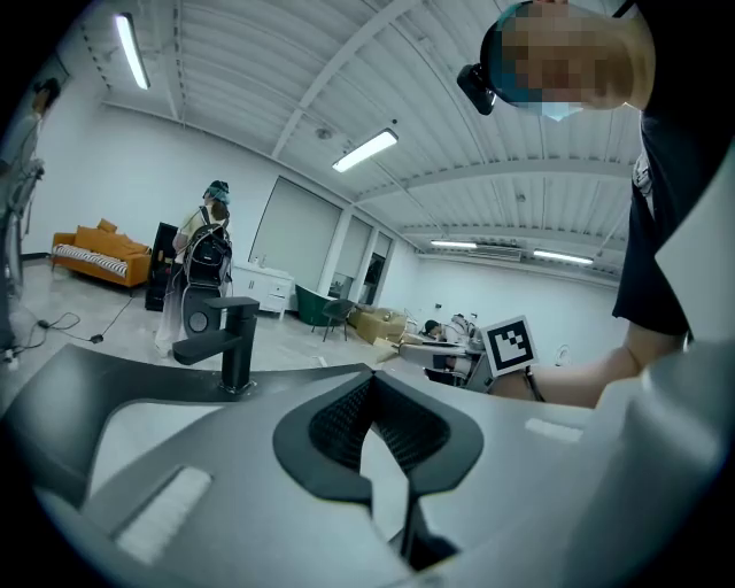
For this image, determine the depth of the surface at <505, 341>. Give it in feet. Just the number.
0.6
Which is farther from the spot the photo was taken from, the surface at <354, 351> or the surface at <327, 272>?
surface at <327, 272>
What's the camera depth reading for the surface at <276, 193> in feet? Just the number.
8.8
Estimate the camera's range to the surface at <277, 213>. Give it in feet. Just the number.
9.2
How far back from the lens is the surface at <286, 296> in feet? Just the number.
9.0
